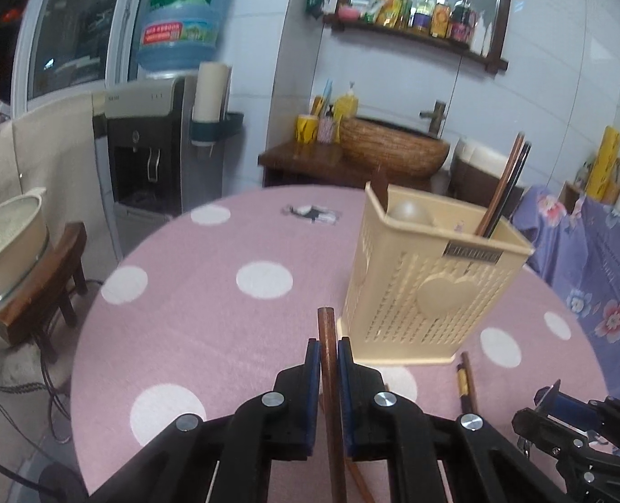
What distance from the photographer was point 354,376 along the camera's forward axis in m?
0.09

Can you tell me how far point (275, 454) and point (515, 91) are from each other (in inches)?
54.38

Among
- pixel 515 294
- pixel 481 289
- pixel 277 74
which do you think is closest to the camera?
pixel 481 289

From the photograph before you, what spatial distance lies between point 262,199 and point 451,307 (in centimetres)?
41.7

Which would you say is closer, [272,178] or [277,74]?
[277,74]

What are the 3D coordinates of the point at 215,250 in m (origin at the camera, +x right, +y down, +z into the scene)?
(-0.133, -0.003, 0.377)

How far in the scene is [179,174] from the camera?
0.72 meters

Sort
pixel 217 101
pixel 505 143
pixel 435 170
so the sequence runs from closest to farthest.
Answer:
pixel 217 101 → pixel 435 170 → pixel 505 143

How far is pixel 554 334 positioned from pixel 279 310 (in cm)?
43.8

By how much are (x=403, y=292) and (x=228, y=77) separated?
71.1 cm

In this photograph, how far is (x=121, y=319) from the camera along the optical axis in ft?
0.82

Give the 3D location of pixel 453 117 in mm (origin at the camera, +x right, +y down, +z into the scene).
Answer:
(597, -591, 972)

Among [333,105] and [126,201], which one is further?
[333,105]

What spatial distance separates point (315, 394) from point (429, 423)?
0.04 m

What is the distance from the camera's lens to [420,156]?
0.74 m

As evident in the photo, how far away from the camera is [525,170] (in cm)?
95.9

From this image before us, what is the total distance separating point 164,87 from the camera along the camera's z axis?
549 millimetres

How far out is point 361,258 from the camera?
22.0 cm

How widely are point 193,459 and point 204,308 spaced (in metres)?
0.25

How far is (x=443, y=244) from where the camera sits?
0.558 ft

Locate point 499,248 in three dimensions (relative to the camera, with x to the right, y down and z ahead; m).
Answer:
(0.137, -0.005, 0.169)

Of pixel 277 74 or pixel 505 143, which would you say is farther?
pixel 505 143

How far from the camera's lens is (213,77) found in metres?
0.58
